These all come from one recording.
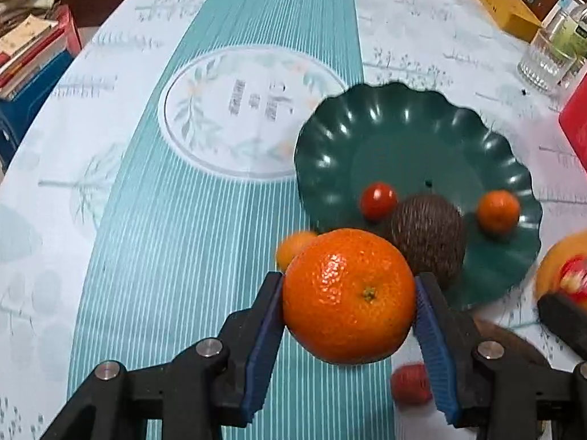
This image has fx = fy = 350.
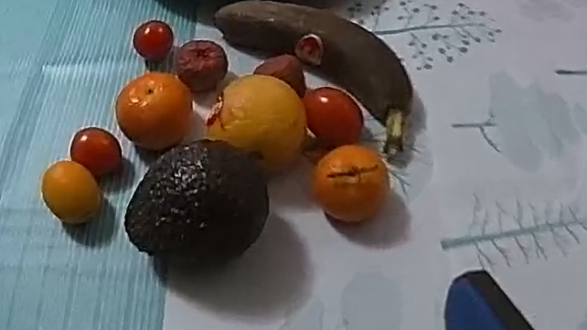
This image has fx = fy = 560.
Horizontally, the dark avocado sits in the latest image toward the left.
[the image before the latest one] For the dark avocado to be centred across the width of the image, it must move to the left.
